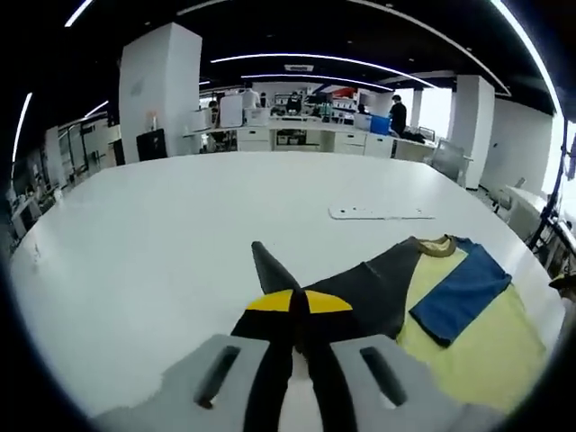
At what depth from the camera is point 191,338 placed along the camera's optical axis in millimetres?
165

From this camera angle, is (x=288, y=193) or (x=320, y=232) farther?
(x=288, y=193)

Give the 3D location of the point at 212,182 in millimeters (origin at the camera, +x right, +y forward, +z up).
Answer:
(-271, 570, 93)

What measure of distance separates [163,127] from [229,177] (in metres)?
2.083

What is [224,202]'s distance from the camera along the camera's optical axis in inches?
17.86

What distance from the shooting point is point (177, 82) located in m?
1.750

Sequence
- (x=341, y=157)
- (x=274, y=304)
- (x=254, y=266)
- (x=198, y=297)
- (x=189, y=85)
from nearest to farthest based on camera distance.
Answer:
(x=274, y=304) < (x=198, y=297) < (x=254, y=266) < (x=341, y=157) < (x=189, y=85)

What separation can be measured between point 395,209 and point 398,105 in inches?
187.67

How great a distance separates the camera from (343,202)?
0.477 metres

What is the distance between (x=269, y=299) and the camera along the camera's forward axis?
0.096 metres

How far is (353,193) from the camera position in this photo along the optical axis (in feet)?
1.734

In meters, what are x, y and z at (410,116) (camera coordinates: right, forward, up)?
(3.867, 4.993, 3.194)

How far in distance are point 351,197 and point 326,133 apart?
7.636ft

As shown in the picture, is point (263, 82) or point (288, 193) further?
point (263, 82)

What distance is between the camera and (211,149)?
2.476m

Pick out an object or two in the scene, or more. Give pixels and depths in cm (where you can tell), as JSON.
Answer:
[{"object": "white table", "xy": [162, 224], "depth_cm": 36.0}, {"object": "soft yellow long-sleeved shirt", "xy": [481, 346]}, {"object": "dark grey long sleeve", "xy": [360, 290], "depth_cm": 24.3}, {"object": "brown collar", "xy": [437, 244], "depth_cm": 32.3}, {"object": "flat white strip", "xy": [381, 212], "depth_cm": 43.5}]

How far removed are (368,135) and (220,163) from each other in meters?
1.985

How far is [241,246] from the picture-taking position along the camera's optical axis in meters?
0.321
